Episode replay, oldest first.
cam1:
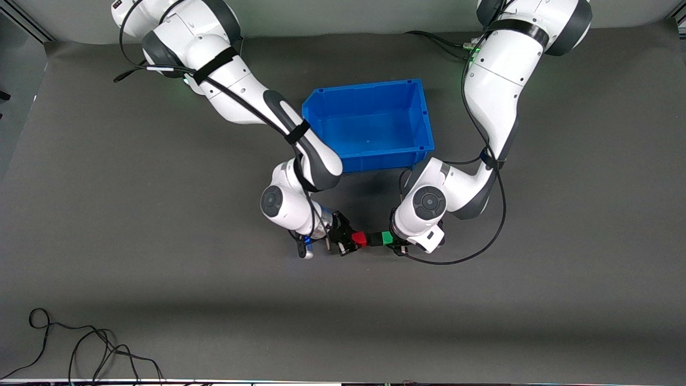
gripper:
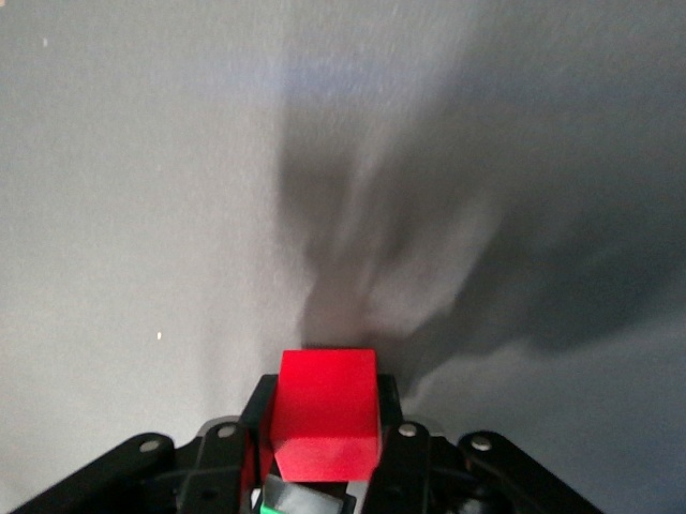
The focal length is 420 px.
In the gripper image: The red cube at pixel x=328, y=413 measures 3.5 centimeters across.
